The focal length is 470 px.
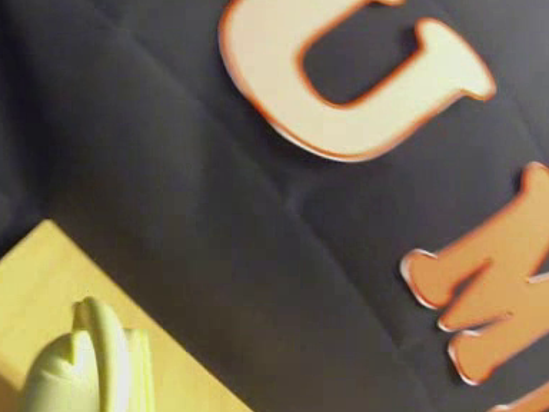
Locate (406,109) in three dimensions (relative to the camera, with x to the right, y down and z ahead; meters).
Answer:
(0.210, -0.160, 0.665)

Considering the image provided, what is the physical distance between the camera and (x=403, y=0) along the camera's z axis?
0.61m

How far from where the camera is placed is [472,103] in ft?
2.19

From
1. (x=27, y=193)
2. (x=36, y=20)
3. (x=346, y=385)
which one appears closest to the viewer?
(x=36, y=20)

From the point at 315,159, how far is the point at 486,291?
1.410 ft

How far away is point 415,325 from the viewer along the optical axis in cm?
81.0

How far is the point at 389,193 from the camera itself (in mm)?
715

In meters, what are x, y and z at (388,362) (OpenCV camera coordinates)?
(0.245, 0.329, 0.841)

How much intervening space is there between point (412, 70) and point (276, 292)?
0.46 m

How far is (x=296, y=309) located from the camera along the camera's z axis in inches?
31.29

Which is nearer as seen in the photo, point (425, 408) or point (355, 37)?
point (355, 37)

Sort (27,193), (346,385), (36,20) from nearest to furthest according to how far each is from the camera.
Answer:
(36,20)
(27,193)
(346,385)

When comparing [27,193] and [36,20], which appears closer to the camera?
[36,20]

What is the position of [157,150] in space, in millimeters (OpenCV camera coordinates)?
(-173, -96, 675)

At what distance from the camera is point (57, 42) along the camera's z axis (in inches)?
22.87

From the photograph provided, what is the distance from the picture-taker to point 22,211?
0.71m

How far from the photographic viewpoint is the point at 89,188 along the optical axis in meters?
0.70

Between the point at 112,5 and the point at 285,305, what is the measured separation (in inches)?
24.21

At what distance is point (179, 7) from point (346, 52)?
249 mm

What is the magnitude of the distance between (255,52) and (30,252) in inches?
19.49

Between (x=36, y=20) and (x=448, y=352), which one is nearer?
(x=36, y=20)

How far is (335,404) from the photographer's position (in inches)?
34.73

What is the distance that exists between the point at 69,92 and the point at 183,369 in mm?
609
